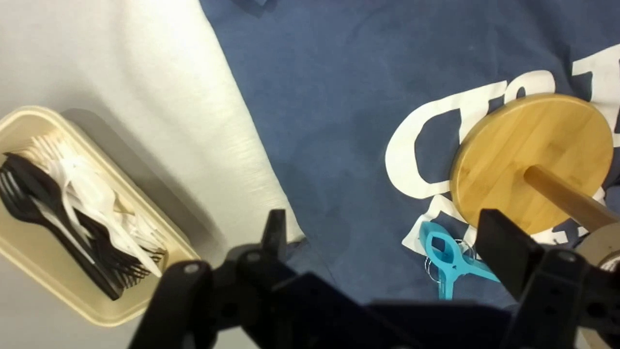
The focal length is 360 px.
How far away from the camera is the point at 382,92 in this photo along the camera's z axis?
33.6 centimetres

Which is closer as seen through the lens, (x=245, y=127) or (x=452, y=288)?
(x=245, y=127)

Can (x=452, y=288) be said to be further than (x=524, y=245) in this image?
Yes

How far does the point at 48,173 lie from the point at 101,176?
49 millimetres

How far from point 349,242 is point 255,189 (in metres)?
0.126

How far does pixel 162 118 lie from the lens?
0.345 metres

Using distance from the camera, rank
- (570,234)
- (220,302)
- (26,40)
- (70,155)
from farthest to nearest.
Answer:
(570,234) > (70,155) > (26,40) > (220,302)

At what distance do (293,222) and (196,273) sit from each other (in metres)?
0.303

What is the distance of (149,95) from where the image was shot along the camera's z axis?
334 mm

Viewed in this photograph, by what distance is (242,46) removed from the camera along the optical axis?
313 mm

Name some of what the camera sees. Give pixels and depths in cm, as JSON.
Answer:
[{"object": "tray", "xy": [43, 257], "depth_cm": 36.9}, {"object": "tape", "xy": [597, 242], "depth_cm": 24.2}, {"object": "rack", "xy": [531, 159], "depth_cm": 35.9}]

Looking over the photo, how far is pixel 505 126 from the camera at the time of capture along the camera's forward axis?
1.127 ft

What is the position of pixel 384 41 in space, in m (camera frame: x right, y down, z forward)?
(0.066, -0.118, 0.315)

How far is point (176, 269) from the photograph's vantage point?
10.7 centimetres

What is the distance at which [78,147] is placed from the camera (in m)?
0.309

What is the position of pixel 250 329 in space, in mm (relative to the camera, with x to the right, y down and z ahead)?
(-20, 50, 115)

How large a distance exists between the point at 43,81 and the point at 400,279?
434mm

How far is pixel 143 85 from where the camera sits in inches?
12.95
